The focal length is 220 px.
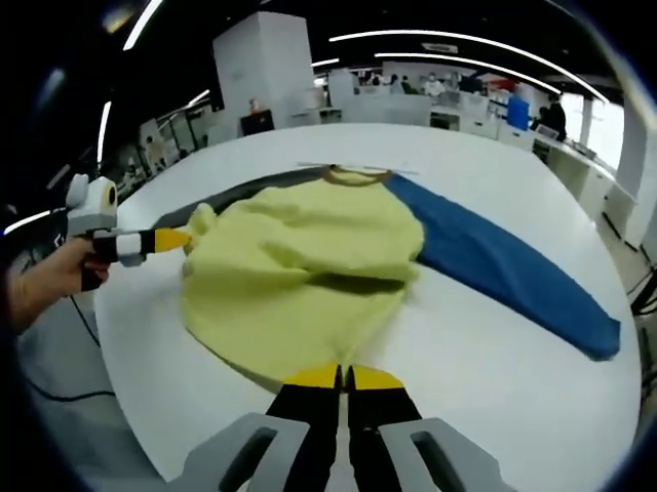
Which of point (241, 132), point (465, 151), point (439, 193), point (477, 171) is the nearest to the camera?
point (439, 193)

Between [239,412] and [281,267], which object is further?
[281,267]

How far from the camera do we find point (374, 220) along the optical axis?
256mm

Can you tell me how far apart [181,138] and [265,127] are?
3376 mm

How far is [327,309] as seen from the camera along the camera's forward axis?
6.84 inches

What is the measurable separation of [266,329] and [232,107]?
3444 millimetres

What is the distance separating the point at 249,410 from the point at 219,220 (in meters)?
0.24

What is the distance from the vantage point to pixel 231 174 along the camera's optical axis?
52.7 centimetres

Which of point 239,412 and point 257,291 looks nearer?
point 239,412

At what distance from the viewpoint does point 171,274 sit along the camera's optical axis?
0.25m

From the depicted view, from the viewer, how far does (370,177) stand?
357 mm

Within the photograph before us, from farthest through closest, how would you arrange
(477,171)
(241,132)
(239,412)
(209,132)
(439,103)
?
1. (439,103)
2. (241,132)
3. (209,132)
4. (477,171)
5. (239,412)

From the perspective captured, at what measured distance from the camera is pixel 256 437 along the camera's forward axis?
48mm

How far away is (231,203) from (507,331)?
1.461 feet

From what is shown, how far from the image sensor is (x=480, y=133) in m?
1.48

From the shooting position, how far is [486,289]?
6.79 inches

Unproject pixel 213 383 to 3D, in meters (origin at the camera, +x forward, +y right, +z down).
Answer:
(0.140, -0.106, 0.102)

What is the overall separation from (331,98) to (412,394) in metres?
2.65

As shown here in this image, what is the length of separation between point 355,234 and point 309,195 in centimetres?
13.3

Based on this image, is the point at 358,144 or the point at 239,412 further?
the point at 358,144

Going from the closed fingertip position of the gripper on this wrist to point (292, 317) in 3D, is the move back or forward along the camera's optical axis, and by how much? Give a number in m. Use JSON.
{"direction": "forward", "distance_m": 0.043}

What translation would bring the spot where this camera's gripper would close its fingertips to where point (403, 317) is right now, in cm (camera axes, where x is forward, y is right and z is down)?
(4.1, 4.1, -1.1)

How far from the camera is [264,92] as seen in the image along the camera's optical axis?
6.637 feet

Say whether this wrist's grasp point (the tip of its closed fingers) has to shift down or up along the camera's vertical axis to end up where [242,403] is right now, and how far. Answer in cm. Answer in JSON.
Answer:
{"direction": "down", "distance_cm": 5.2}

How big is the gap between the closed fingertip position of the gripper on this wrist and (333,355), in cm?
2.3

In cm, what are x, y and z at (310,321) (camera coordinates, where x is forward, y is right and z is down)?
(16.6, -2.3, 4.6)

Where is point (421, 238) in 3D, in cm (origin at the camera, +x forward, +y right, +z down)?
(22.3, 8.8, -2.6)
